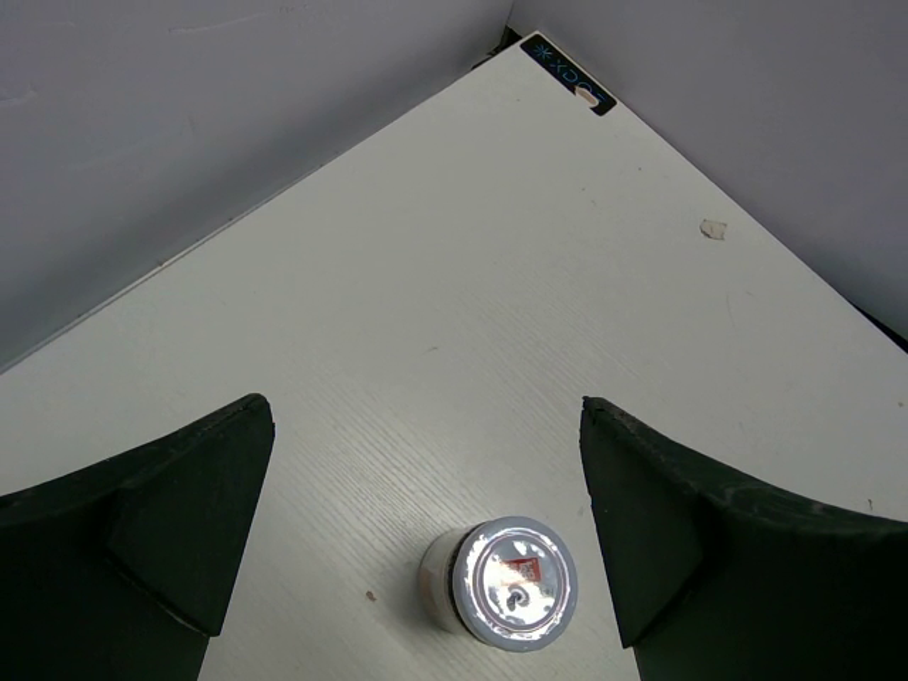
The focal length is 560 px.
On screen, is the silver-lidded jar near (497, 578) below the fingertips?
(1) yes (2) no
1
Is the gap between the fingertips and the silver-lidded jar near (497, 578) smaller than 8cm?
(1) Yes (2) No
2
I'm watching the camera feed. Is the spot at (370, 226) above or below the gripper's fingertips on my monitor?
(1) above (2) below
1
